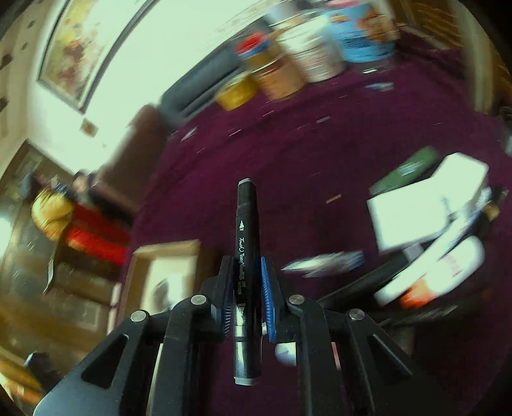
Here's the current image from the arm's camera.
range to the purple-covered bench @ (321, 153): 22.4 centimetres
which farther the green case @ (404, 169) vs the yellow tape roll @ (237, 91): the yellow tape roll
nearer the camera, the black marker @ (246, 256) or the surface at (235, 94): the black marker @ (246, 256)
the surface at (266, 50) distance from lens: 25.7 centimetres
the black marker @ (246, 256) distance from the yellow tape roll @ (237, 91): 42.8 centimetres
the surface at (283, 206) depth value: 22.2 centimetres
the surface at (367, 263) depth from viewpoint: 14.0 centimetres
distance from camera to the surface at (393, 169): 15.9 centimetres
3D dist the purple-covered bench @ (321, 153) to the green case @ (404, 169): 10.5 centimetres
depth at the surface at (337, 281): 14.9 centimetres
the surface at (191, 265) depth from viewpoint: 21.2 centimetres
